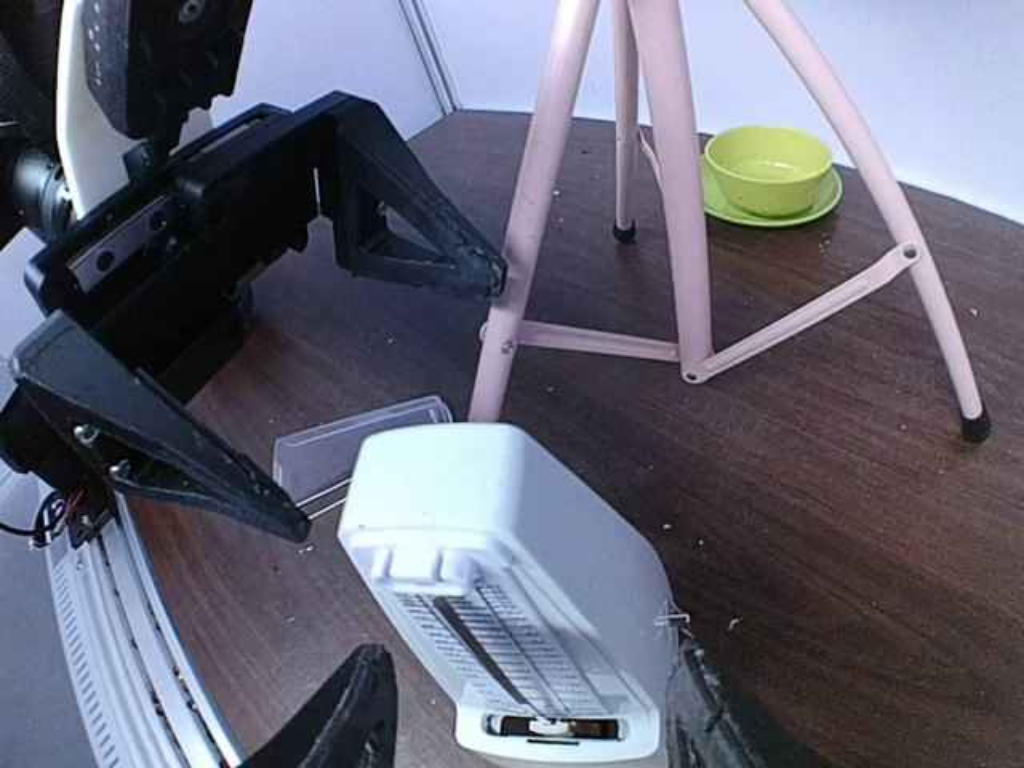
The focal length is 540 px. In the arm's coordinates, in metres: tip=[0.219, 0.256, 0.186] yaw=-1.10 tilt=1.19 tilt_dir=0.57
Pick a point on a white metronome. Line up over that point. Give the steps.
White metronome: at (524, 592)
Where the gripper would land: (607, 729)
Offset right in the picture ≈ -0.001 m
Offset up in the picture ≈ 0.017 m
Picture right, in the arm's axes = (cos(yaw), sin(yaw)) = (cos(-1.10), sin(-1.10)) = (0.454, -0.891)
Picture up, in the arm's axes = (-sin(yaw), cos(yaw)) = (0.891, 0.454)
Move = offset right · picture right + offset up · picture up = -0.001 · (0.454, -0.891) + 0.017 · (0.891, 0.454) = (0.015, 0.009) m
Goal = tip + move = (0.219, 0.256) + (0.015, 0.009) = (0.234, 0.265) m
Distance to move = √(0.015² + 0.009²) = 0.017 m
Lined up already (within 0.02 m)? 0.017 < 0.02, so yes
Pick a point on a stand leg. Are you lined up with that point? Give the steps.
Stand leg: at (546, 144)
Where the gripper would land: (607, 729)
Offset right in the picture ≈ 0.019 m (as if seen from straight overhead; perspective puts the point's pixel left of the landing spot)
Offset up in the picture ≈ 0.151 m
Picture right, in the arm's axes = (cos(yaw), sin(yaw)) = (cos(-1.10), sin(-1.10)) = (0.454, -0.891)
Picture up, in the arm's axes = (-sin(yaw), cos(yaw)) = (0.891, 0.454)
Move = offset right · picture right + offset up · picture up = 0.019 · (0.454, -0.891) + 0.151 · (0.891, 0.454) = (0.143, 0.052) m
Goal = tip + move = (0.219, 0.256) + (0.143, 0.052) = (0.362, 0.308) m
Distance to move = √(0.143² + 0.052²) = 0.152 m
Lined up (within 0.02 m)? 0.152 ≥ 0.02, so no
